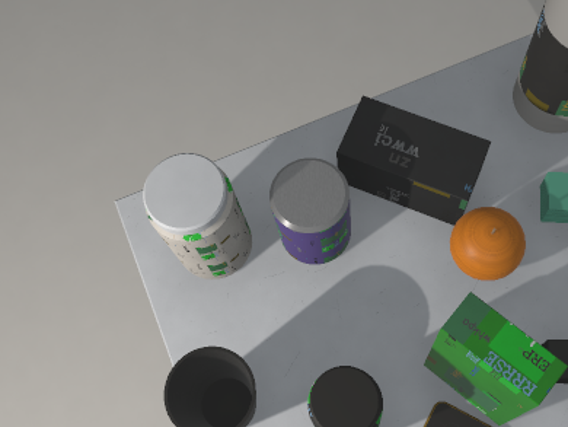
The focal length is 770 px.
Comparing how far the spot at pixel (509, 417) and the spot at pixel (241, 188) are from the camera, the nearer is the spot at pixel (509, 417).
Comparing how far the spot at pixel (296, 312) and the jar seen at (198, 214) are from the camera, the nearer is the jar seen at (198, 214).
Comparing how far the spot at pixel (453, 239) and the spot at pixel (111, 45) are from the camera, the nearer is the spot at pixel (453, 239).
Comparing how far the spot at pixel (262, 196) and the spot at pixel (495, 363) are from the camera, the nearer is the spot at pixel (495, 363).
